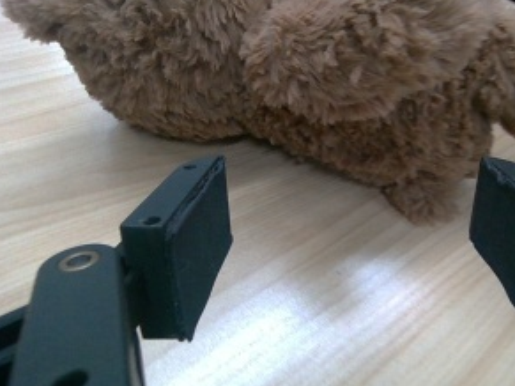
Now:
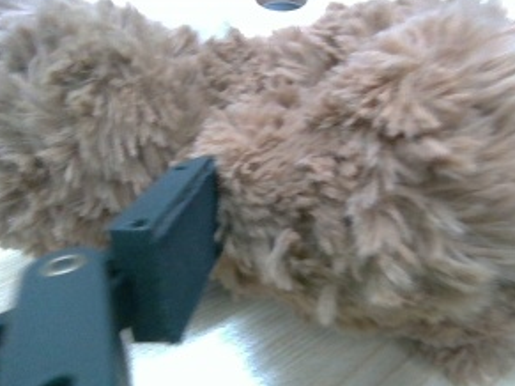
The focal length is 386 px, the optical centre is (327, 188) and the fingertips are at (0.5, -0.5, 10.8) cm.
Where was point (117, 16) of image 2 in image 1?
out of view
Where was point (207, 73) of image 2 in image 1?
out of view
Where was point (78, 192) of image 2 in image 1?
[186, 43]
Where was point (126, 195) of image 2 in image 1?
[214, 50]
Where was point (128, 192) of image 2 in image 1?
[216, 48]
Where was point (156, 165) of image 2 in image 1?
[234, 34]
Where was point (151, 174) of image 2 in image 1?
[230, 40]
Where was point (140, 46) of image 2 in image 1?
out of view
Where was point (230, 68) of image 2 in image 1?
out of view
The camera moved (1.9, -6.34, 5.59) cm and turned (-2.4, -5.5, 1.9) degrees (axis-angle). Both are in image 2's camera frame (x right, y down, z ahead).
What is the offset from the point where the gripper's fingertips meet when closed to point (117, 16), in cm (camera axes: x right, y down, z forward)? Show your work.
In image 1: out of view, so can't triangulate
Estimated depth: about 10.0 cm
Right of the camera = (x - centre x) * depth / focal length = (117 - 327) * 10.0 / 386 = -5.4 cm
Down from the camera = (y - centre y) * depth / focal length = (16 - 188) * 10.0 / 386 = -4.5 cm
Offset = (right, down, depth) - fingertips = (-5.4, -4.5, 10.0) - (0.5, -0.5, 10.8) = (-5.9, -4.0, -0.8) cm
If I closed now, would that point be between the fingertips? no
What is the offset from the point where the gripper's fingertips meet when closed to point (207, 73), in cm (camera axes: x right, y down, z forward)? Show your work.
In image 1: out of view, so can't triangulate
Estimated depth: about 11.2 cm
Right of the camera = (x - centre x) * depth / focal length = (207 - 327) * 11.2 / 386 = -3.5 cm
Down from the camera = (y - centre y) * depth / focal length = (73 - 188) * 11.2 / 386 = -3.3 cm
Offset = (right, down, depth) - fingertips = (-3.5, -3.3, 11.2) - (0.5, -0.5, 10.8) = (-4.0, -2.8, 0.4) cm
If I closed now, would that point be between the fingertips? no
